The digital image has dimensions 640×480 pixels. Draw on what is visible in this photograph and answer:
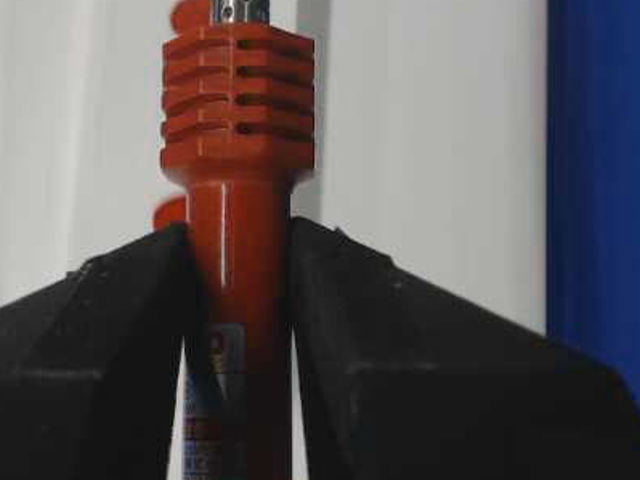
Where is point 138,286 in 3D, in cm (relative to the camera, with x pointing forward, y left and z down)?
(11.1, 1.9, 0.5)

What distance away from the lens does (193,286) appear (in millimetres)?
151

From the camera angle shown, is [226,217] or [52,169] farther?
[52,169]

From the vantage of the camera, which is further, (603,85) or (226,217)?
(603,85)

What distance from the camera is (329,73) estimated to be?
0.32 meters

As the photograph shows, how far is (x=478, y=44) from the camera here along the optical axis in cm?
33.0

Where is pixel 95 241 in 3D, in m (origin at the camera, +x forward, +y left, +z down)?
(0.301, 0.065, 0.001)

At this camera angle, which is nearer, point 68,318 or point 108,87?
point 68,318

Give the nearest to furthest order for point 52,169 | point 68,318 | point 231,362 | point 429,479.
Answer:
point 429,479 < point 68,318 < point 231,362 < point 52,169

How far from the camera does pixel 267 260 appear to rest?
0.496 ft

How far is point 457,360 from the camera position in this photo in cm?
8.6

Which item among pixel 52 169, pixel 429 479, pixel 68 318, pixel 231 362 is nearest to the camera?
pixel 429 479

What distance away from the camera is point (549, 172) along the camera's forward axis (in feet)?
1.09

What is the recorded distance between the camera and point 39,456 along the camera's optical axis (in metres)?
0.07

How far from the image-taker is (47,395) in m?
0.08

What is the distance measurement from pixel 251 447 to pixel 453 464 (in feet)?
0.24

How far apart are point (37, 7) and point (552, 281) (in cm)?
17.8

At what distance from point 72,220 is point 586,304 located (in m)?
0.16

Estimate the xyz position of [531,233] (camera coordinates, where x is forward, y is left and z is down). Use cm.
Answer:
(32.3, -6.4, -0.2)

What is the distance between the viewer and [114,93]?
1.008ft

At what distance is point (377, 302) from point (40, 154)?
0.720 ft

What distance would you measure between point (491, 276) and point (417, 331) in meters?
0.23
